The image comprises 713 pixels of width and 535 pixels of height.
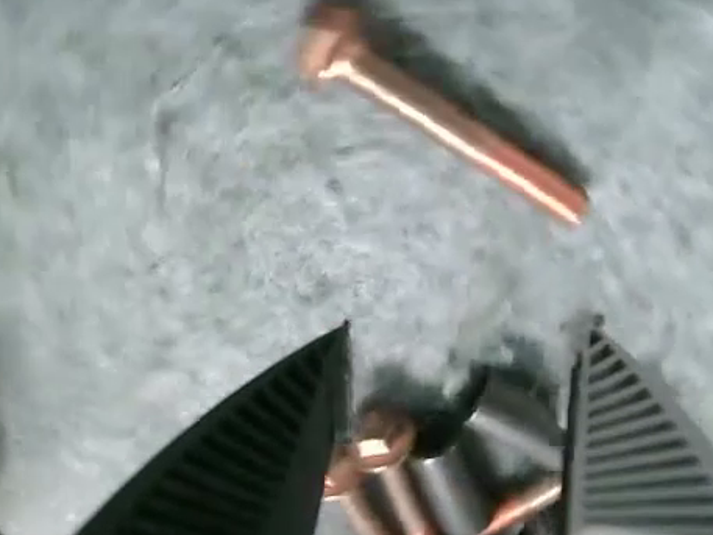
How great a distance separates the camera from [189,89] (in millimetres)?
162

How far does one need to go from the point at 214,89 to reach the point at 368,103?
0.036 meters

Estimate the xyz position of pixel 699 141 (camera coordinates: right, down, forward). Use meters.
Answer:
(0.077, -0.028, 0.156)

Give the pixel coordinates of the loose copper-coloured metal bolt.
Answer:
(440,134)

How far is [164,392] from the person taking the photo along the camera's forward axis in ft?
0.676

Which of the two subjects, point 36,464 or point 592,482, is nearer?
point 592,482

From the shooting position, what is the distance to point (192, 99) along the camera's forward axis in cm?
16.3

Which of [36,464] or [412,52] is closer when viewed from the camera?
[412,52]

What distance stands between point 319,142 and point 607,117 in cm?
6.6

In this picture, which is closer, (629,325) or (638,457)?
(638,457)

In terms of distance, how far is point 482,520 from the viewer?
0.218 m

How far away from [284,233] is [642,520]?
11.6 centimetres

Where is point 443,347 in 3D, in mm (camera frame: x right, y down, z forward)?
(24, 21, 190)

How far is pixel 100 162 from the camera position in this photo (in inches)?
6.79

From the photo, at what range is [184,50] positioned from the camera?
0.157m

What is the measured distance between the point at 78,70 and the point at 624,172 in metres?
0.128

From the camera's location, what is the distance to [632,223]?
6.59 inches

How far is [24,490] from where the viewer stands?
0.758ft
